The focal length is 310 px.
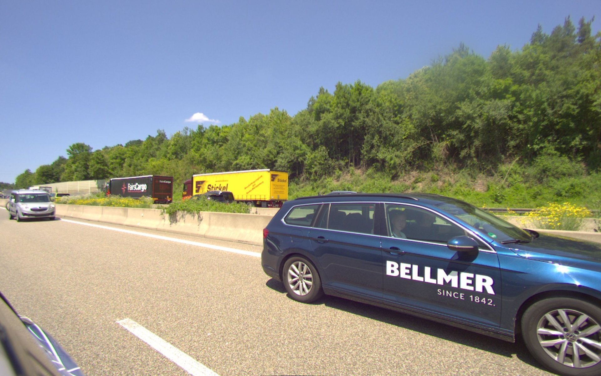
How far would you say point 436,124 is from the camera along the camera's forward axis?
35976 millimetres

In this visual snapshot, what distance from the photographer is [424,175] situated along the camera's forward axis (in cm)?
3493

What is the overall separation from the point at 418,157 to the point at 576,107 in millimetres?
14093

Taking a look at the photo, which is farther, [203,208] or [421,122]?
[421,122]

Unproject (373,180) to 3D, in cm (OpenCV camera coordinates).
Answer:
(941, -80, 3764)

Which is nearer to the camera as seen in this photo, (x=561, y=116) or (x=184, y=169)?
(x=561, y=116)

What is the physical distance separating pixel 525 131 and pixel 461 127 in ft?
17.5

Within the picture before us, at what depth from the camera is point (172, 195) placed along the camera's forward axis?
124 feet

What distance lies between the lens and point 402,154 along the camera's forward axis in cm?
3598

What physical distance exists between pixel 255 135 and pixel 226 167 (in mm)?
9394

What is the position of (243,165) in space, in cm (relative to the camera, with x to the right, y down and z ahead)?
(-850, -338, 5079)

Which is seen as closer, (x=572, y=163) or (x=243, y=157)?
(x=572, y=163)

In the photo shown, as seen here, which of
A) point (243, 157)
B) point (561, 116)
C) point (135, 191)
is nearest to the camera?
point (561, 116)

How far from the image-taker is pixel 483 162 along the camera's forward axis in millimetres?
30511

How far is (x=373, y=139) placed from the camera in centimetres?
3871

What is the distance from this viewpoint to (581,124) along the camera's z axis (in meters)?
26.5

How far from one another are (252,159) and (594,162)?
4037 centimetres

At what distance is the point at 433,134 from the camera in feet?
120

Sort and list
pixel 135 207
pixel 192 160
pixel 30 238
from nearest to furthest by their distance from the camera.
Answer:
1. pixel 30 238
2. pixel 135 207
3. pixel 192 160

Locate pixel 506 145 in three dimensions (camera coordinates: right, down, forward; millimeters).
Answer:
(21745, -4191, 32199)

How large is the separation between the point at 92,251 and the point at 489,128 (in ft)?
111

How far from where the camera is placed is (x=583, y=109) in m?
25.6

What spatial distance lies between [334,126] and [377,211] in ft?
126
